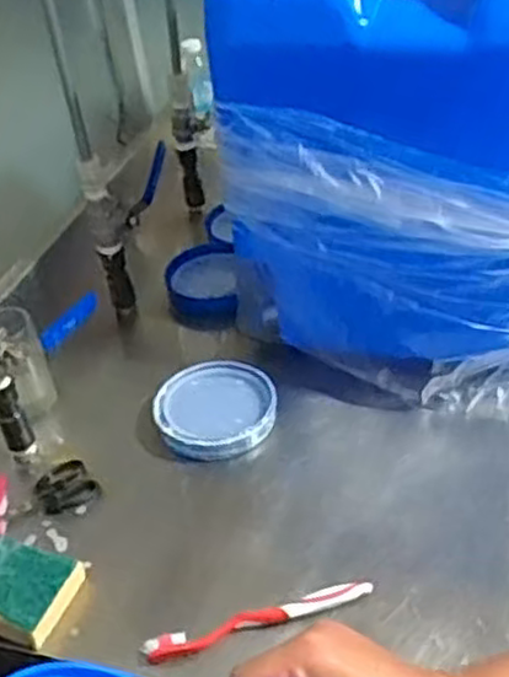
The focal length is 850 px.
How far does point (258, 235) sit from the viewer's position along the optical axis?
0.85 m

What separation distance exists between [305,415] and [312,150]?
26.9cm

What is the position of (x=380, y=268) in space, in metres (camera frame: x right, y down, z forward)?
(0.120, -0.066, 0.802)

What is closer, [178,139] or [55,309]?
[55,309]

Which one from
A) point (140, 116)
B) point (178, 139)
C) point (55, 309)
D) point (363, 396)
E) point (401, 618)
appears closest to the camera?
point (401, 618)

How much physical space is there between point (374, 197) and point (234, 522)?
1.076ft

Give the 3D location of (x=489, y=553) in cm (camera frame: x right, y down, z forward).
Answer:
(20.3, 18.6, 72.2)

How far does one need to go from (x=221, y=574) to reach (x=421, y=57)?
48.7 cm

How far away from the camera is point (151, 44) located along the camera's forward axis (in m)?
1.26

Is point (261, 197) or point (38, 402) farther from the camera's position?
point (38, 402)

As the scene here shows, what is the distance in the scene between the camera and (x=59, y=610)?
2.296 feet

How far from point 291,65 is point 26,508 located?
0.47 metres

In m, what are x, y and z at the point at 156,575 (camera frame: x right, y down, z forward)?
(-0.089, 0.218, 0.782)

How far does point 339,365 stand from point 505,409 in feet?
0.58

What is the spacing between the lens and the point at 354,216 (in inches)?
31.04

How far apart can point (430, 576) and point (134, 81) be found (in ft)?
2.89

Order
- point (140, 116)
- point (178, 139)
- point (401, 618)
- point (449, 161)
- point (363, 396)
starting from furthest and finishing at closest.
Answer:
1. point (140, 116)
2. point (178, 139)
3. point (363, 396)
4. point (449, 161)
5. point (401, 618)

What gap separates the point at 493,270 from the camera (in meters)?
0.79

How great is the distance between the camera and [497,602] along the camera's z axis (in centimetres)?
68.0

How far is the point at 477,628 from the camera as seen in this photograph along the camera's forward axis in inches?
26.27

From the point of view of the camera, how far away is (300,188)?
2.584 ft

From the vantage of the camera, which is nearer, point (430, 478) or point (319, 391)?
point (430, 478)

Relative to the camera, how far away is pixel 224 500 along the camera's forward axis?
2.644ft
